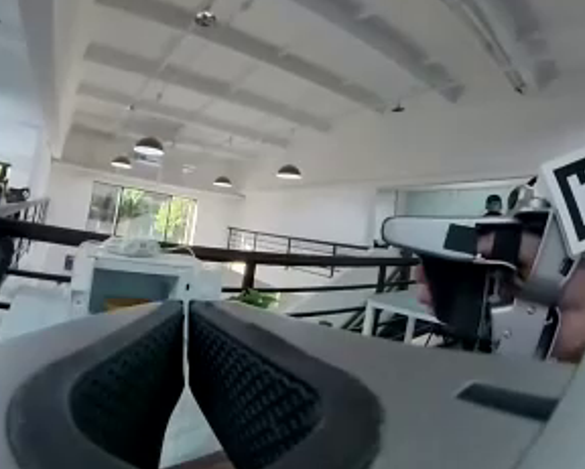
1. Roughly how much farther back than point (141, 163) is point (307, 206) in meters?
1.37 m
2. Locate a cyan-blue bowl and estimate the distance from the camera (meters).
cyan-blue bowl not visible
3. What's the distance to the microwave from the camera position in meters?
0.94 m
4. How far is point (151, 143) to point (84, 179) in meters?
1.83 m
